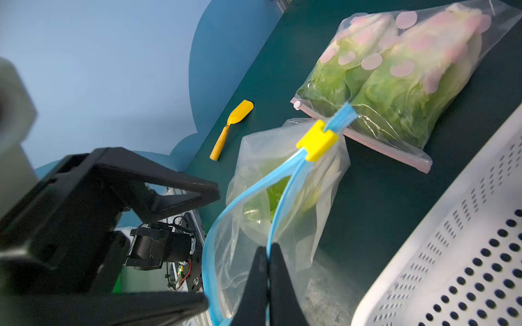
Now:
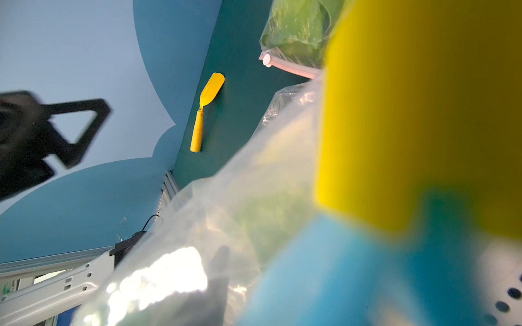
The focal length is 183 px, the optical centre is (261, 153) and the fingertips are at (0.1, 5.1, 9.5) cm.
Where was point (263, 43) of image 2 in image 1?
[298, 93]
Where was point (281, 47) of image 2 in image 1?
[312, 100]
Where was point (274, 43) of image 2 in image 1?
[307, 97]
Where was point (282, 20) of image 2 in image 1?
[317, 85]
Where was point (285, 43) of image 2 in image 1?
[316, 99]
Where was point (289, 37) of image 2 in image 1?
[320, 97]
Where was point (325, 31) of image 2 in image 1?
[346, 101]
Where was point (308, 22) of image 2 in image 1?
[335, 92]
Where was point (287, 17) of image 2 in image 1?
[321, 84]
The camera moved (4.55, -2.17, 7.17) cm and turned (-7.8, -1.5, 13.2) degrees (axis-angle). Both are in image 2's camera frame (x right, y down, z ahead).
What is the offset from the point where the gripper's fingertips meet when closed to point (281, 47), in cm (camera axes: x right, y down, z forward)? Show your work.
Match in image 1: (312, 100)
Lens distortion: small
Without the rotation = (312, 100) rotated by (7.8, 1.5, -13.2) degrees = (303, 60)
Shift in x = 303 − 281 = 22 px
Pixels from centre = 303 − 261 = 42 px
Depth = (focal length × move right − pixels from centre × move ahead) / shift = (183 × 4.55 − 42 × 7.17) / 22 = (832.65 − 301.14) / 22 = 531.51 / 22 = 24.2 cm
Right of the camera ≈ 2.7 cm
Down from the camera ≈ -13.1 cm
Offset = (right, down, depth) − fingertips = (2.7, -13.1, 24.2) − (0.1, 5.1, 9.5) = (2.6, -18.2, 14.7) cm
Would the fingertips close on that exact spot? no
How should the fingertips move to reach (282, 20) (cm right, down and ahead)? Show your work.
Match in image 1: (317, 85)
Lens distortion: small
Without the rotation = (317, 85) rotated by (7.8, 1.5, -13.2) degrees = (305, 42)
Shift in x = 305 − 282 = 23 px
Pixels from centre = 305 − 261 = 44 px
Depth = (focal length × move right − pixels from centre × move ahead) / shift = (183 × 4.55 − 44 × 7.17) / 23 = (832.65 − 315.48) / 23 = 517.17 / 23 = 22.5 cm
Right of the camera ≈ 2.7 cm
Down from the camera ≈ -15.2 cm
Offset = (right, down, depth) − fingertips = (2.7, -15.2, 22.5) − (0.1, 5.1, 9.5) = (2.6, -20.3, 13.0) cm
Would the fingertips close on that exact spot? no
